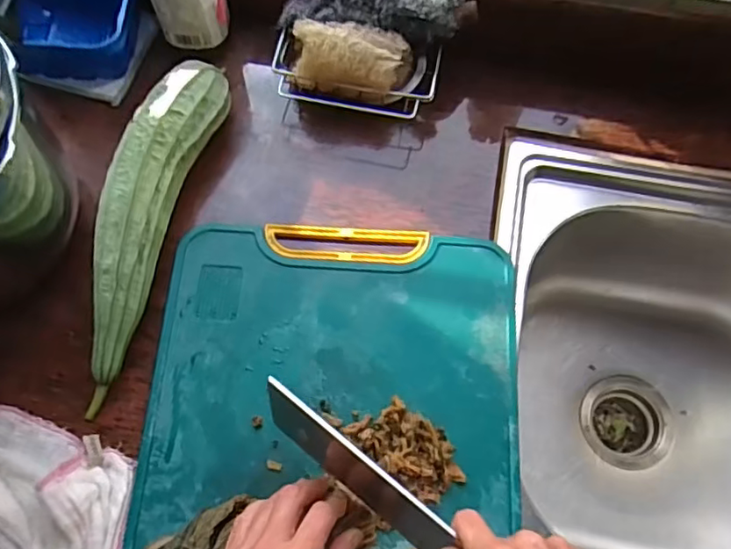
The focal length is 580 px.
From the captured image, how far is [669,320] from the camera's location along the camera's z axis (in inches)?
29.02

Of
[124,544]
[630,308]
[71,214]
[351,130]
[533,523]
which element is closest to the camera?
[124,544]

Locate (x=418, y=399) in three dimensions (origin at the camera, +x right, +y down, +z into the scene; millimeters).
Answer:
(43, 102, 470)

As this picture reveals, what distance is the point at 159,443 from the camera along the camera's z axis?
450 millimetres

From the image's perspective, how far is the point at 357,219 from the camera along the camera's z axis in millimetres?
544

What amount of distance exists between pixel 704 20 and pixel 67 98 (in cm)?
60.7

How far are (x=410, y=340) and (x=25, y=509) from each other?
0.327m

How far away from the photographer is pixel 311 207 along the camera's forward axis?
54.8 centimetres

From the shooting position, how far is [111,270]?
0.469 meters

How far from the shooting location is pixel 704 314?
720 mm

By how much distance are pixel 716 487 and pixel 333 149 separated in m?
0.581

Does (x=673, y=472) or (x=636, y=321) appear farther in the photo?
(x=636, y=321)

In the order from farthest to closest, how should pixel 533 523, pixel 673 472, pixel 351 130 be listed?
1. pixel 673 472
2. pixel 351 130
3. pixel 533 523

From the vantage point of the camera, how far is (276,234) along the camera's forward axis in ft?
1.718

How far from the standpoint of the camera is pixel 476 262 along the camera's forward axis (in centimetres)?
51.8

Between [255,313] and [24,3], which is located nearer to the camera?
[255,313]

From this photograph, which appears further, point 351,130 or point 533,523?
point 351,130

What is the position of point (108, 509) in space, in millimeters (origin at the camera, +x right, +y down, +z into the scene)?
(-193, 177, 422)

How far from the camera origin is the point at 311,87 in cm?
57.0

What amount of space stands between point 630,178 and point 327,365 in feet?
1.185

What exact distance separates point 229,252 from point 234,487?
0.201m

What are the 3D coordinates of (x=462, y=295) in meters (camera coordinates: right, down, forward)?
(0.085, 0.019, 0.507)

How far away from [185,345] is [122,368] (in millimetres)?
55
